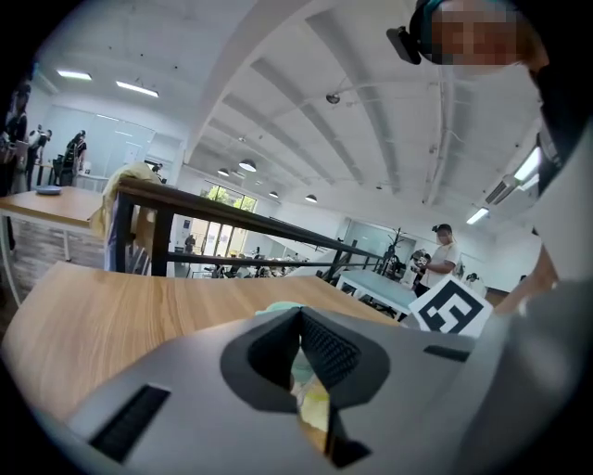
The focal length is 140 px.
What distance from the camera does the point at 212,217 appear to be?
45.8 centimetres

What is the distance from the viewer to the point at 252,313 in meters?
0.356

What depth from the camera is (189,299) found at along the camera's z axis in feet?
0.972

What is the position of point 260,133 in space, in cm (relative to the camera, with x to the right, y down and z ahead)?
(-114.8, -339.2, 377.0)

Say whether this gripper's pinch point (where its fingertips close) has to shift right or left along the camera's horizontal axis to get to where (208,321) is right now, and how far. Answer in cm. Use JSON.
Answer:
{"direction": "left", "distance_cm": 21.1}

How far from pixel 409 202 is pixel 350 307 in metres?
5.710

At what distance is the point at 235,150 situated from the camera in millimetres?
4983

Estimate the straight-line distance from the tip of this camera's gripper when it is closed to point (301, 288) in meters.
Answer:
0.560

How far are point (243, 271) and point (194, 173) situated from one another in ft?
16.068

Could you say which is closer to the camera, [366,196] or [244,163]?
[244,163]

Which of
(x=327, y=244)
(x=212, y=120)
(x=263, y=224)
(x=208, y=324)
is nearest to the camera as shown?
(x=208, y=324)

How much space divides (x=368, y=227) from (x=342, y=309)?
602.0 centimetres

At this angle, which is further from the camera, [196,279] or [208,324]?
[196,279]

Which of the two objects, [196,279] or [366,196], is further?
[366,196]

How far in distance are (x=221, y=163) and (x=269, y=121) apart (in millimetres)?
3363

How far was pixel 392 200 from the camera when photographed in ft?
15.601

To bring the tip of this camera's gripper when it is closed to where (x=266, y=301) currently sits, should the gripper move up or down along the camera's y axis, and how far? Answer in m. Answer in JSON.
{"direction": "down", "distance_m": 0.155}

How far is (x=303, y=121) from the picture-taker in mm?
3007

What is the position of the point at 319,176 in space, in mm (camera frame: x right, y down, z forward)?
(1005, -2802, 5918)

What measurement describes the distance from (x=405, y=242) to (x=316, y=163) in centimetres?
456.1

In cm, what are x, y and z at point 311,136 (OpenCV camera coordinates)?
(44.1, -301.0, 356.3)

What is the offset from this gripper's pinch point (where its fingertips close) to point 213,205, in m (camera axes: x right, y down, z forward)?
(-0.299, -0.171, 0.331)

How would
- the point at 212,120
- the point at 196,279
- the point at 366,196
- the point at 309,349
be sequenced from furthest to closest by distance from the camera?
the point at 366,196 → the point at 212,120 → the point at 196,279 → the point at 309,349

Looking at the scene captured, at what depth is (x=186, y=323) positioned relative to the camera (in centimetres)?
22.6

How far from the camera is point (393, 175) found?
365.2 centimetres

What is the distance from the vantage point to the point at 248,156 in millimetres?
5245

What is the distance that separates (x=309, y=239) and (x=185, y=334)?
0.771 meters
